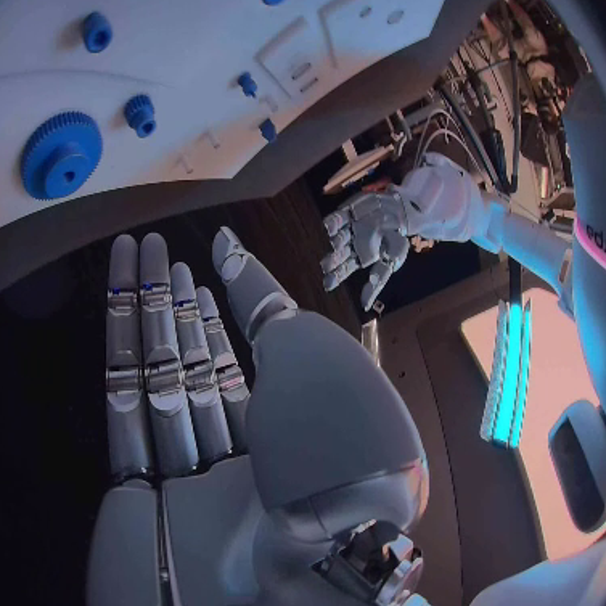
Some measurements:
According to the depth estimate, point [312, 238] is 2.13 m from the camera.
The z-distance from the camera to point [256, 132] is 0.27 m.
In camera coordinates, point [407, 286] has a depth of 2.86 m.
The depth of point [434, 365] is 1.82 m.
